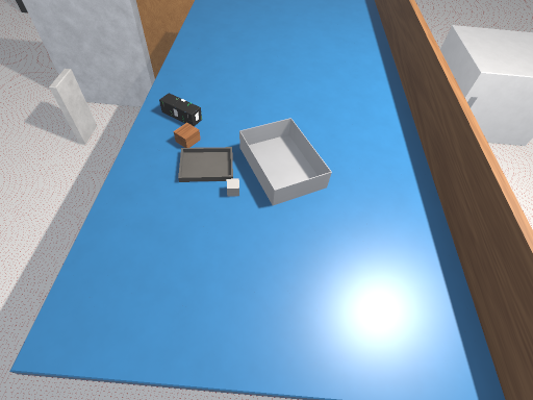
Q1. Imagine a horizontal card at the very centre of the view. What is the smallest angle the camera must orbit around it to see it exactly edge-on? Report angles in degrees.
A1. 53°

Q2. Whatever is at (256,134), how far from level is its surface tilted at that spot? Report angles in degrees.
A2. 90°

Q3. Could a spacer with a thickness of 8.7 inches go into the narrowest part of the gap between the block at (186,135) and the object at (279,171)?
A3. No

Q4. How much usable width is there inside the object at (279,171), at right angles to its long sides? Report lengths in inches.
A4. 5.7 inches

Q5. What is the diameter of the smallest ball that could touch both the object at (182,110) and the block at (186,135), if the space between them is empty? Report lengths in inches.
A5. 0.9 inches

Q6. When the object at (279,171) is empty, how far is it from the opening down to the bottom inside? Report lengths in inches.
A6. 2.2 inches

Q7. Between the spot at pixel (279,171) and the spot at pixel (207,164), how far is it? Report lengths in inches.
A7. 7.2 inches

